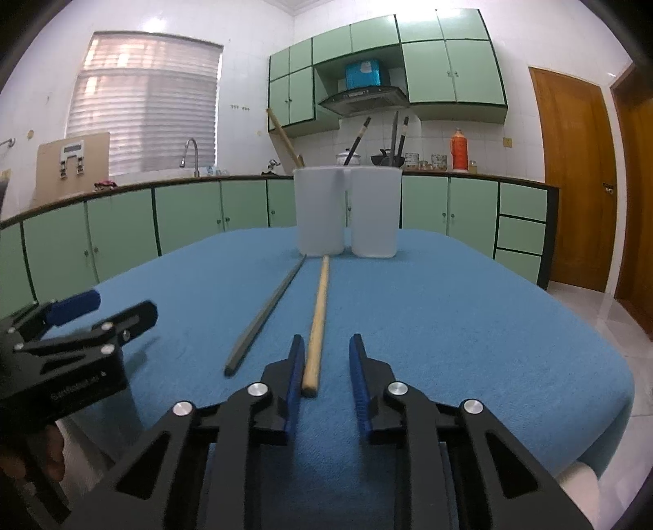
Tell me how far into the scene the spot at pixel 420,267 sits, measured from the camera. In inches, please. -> 11.4
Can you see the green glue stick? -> No.
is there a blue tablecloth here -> Yes.
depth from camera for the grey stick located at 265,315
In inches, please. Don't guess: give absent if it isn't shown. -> 6.9
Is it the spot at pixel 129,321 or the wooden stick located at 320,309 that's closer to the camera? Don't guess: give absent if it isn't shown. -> spot at pixel 129,321
